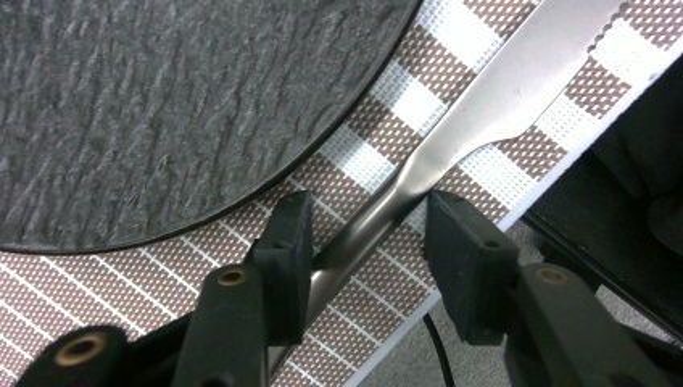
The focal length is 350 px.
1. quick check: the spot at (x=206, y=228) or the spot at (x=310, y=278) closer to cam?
The spot at (x=310, y=278)
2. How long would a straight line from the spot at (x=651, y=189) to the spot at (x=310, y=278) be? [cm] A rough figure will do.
25 centimeters
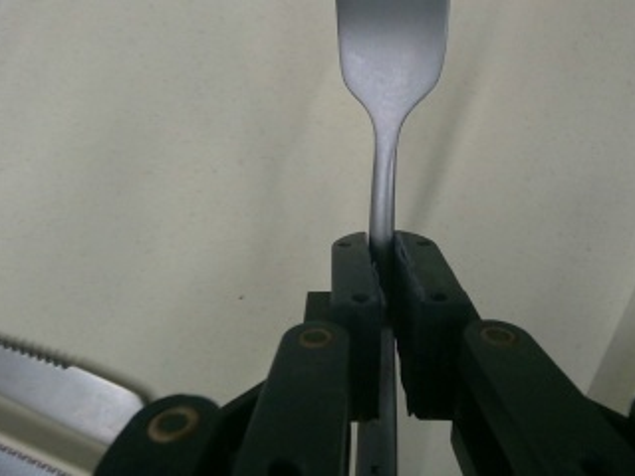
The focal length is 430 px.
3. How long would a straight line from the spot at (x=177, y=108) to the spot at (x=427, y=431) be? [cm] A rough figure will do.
15 centimeters
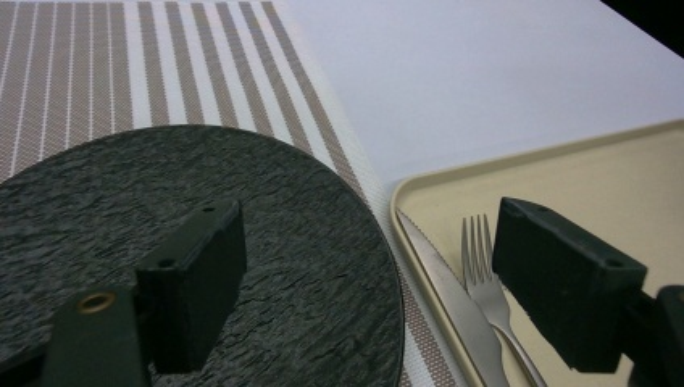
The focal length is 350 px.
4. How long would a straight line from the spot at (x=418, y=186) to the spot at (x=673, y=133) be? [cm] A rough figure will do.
31 centimeters
